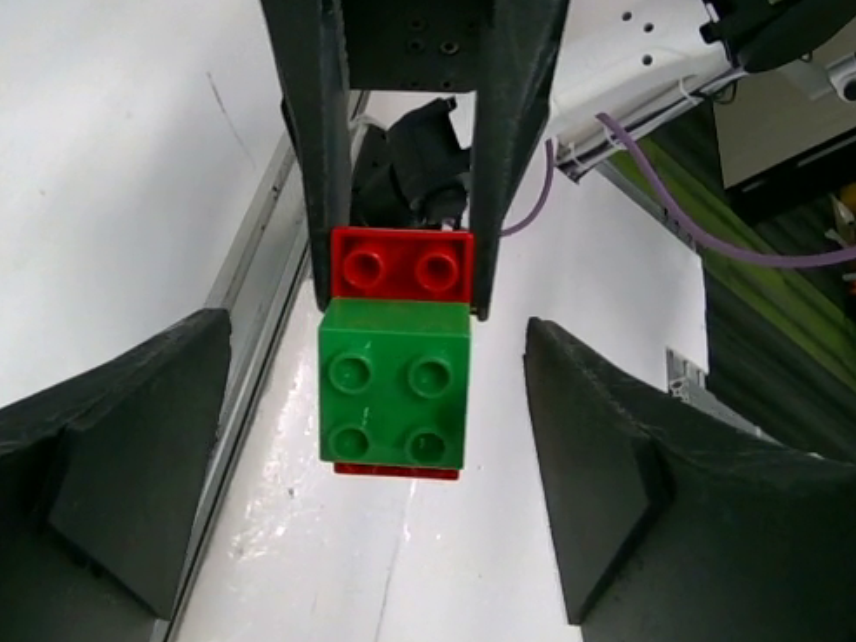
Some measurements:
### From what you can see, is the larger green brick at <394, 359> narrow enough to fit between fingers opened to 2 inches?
Yes.

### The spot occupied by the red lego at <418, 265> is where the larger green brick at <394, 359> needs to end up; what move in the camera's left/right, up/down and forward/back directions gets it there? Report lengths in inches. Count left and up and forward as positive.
(-0.2, 0.7, 0.6)

